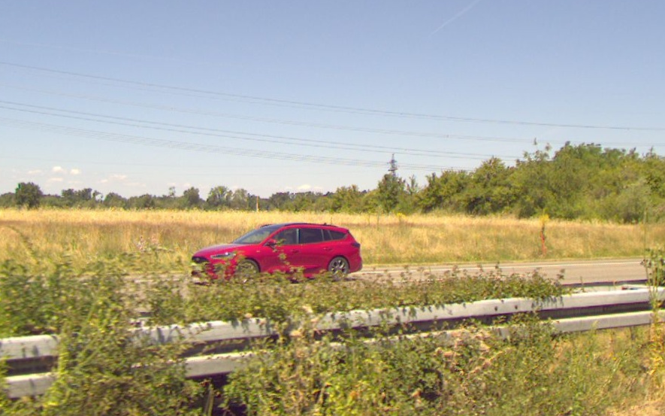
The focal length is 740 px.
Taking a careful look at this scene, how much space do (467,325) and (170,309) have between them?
1843 mm

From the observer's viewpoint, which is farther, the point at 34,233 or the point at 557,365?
the point at 34,233

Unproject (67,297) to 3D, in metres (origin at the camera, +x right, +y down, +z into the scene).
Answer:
(-1.44, 0.47, 3.89)

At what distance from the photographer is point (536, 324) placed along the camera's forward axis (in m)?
5.80

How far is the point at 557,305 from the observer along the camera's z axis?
6295mm

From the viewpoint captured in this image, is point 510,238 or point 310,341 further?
point 510,238

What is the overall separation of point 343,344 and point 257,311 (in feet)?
1.84

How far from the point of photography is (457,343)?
214 inches

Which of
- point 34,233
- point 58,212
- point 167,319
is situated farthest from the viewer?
point 58,212

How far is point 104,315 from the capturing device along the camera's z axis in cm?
361

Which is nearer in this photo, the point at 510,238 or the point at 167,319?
the point at 167,319

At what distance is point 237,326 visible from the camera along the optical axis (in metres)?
4.40

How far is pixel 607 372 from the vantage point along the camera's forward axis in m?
6.05

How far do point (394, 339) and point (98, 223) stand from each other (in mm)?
24273

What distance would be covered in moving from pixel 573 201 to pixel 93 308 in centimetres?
7232

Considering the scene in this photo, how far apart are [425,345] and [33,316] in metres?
2.65

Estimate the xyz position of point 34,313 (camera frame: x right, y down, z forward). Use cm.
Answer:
(-156, 53, 374)

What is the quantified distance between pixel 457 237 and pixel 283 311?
32594 millimetres

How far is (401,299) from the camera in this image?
517 centimetres

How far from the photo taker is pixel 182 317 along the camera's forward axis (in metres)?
4.09

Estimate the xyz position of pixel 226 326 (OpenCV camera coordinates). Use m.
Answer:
(-0.62, 0.66, 4.28)

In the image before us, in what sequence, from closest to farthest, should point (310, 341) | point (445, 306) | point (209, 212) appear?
point (310, 341), point (445, 306), point (209, 212)

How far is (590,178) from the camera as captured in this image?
78.1m
